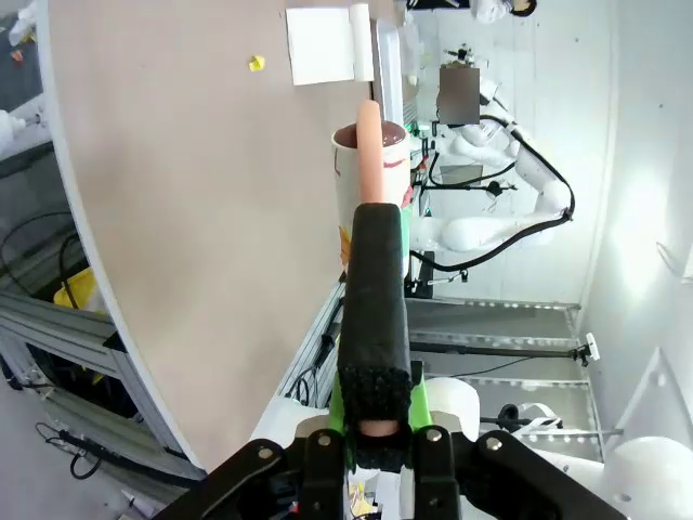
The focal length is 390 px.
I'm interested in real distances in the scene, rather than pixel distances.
Find the distance between the spot at pixel (509, 371) and the spot at pixel (44, 141). Answer: 3.84 metres
Which is the closer of the two, the spot at pixel (379, 231) or the spot at pixel (564, 429)? Answer: the spot at pixel (379, 231)
What is the depth value of the spot at pixel (463, 289)? Answer: 4.52 metres
Which one is farther, camera-wise: the spot at pixel (44, 141) or the spot at pixel (509, 371)? Answer: the spot at pixel (509, 371)
Estimate how far from the lens the spot at pixel (110, 103) is. Answer: 0.20 metres
